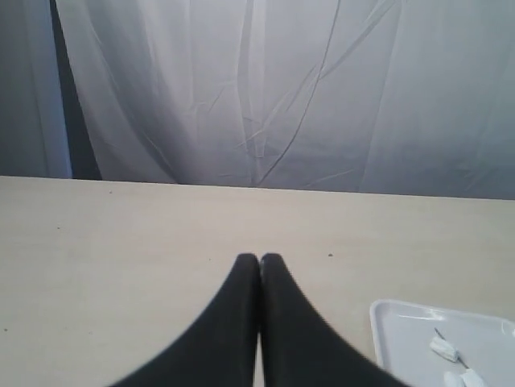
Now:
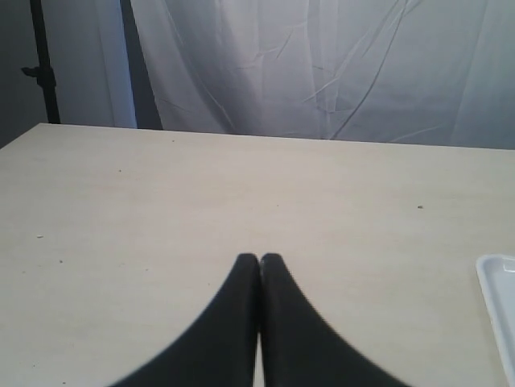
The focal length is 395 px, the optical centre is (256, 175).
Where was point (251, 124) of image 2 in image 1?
[187, 166]
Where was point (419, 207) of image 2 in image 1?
[329, 255]
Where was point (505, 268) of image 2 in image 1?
[393, 313]
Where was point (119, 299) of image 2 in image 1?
[61, 366]
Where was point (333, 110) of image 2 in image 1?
[262, 155]
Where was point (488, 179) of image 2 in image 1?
[387, 226]
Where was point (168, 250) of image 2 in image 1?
[107, 312]
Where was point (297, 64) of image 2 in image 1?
[228, 115]
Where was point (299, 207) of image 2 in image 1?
[228, 260]
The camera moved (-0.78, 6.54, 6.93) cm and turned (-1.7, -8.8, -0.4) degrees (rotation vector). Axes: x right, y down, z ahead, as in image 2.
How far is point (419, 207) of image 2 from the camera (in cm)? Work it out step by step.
Same point in image 1: (329, 255)
Lens distortion: small
With the camera's turn undone = (329, 255) rotated by (1.7, 8.8, 0.4) degrees = (393, 247)
Parallax in y = 247 - 207 = 40 px
Pixels from centre = 247 - 175 = 72 px
Depth = (focal length * move down - pixels from centre * move ahead) / parallax = (395 * 6.54 - 72 * 6.93) / 40 = (2583.3 - 498.96) / 40 = 2084.34 / 40 = 52.1 cm
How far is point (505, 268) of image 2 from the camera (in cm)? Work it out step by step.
Same point in image 1: (393, 313)
Lens distortion: small
With the camera's turn undone = (393, 313) rotated by (1.7, 8.8, 0.4) degrees = (462, 310)
Parallax in x = 462 - 505 = -43 px
Pixels from centre = 462 - 256 = 206 px
Depth = (focal length * move right - pixels from centre * move ahead) / parallax = (395 * (-0.78) - 206 * 6.93) / (-43) = (-308.1 - 1427.58) / (-43) = -1735.68 / (-43) = 40.4 cm
